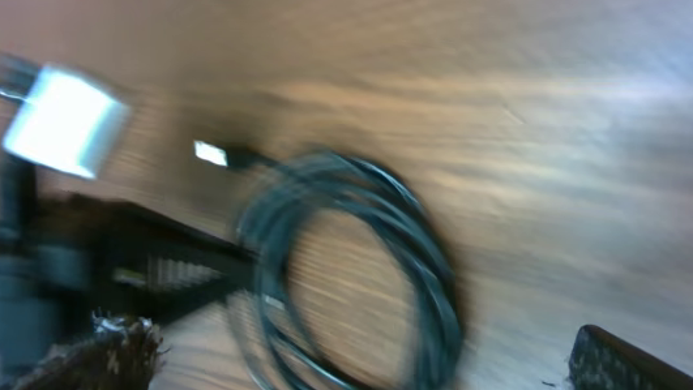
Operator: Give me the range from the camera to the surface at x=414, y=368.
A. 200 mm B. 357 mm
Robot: A. 200 mm
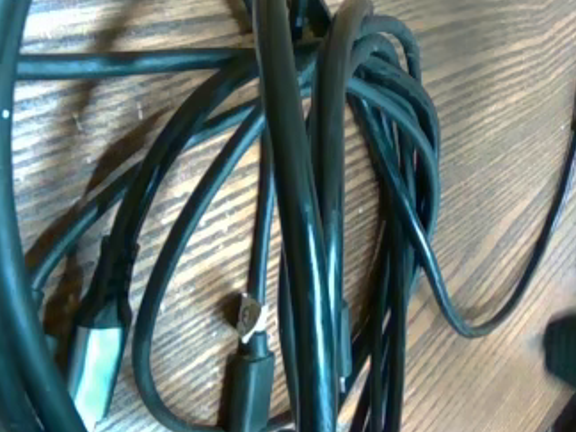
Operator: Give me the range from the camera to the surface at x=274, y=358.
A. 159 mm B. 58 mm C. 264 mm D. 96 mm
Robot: A. 159 mm
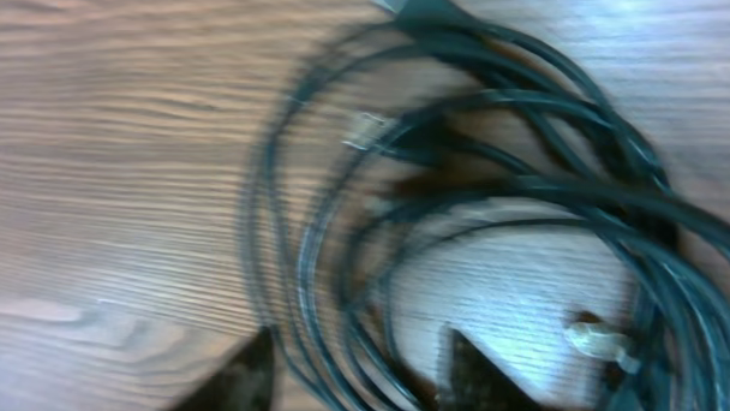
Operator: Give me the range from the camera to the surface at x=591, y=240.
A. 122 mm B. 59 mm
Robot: A. 122 mm
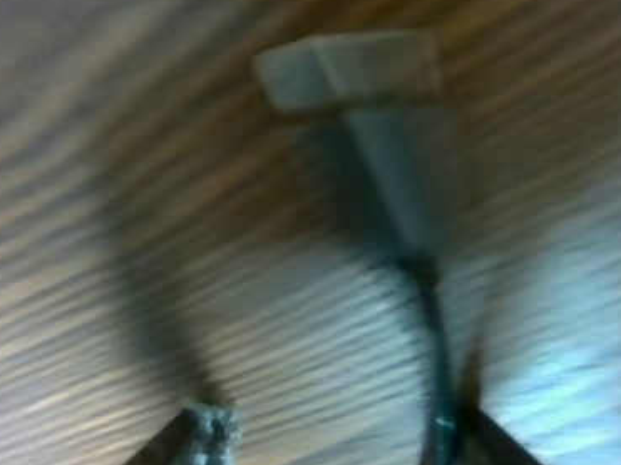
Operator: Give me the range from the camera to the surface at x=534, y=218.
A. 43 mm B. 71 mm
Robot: B. 71 mm
